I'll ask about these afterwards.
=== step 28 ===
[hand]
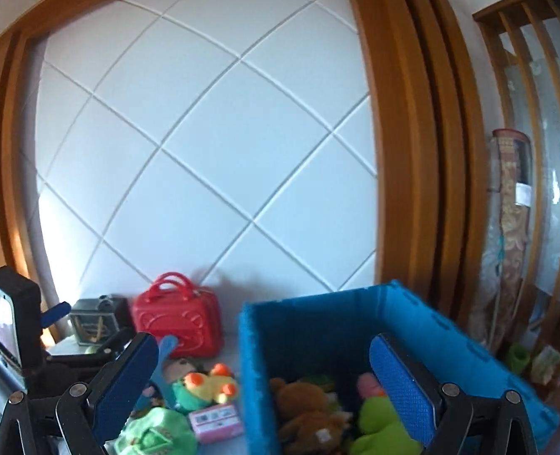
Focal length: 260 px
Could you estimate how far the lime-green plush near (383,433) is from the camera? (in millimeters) 299 mm.
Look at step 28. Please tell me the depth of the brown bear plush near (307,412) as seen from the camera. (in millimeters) 393 mm.
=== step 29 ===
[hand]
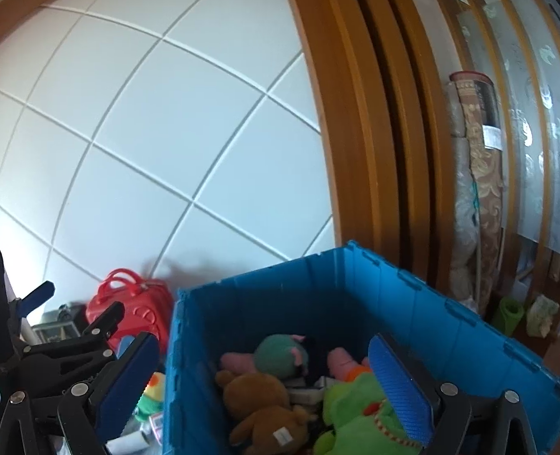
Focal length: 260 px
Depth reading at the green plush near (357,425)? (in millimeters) 254 mm.
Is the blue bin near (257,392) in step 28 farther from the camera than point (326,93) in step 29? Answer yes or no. No.
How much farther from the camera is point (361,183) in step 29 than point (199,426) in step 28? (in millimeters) 321 mm.
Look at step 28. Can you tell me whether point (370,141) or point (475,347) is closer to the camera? Point (475,347).
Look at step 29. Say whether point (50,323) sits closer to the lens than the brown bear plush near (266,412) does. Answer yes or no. No.
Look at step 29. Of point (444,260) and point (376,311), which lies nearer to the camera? Point (376,311).
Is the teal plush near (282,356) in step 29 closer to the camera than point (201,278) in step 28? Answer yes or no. Yes.
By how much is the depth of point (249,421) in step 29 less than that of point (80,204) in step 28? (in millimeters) 490 mm.
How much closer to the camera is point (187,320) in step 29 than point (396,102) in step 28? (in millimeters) 332 mm.
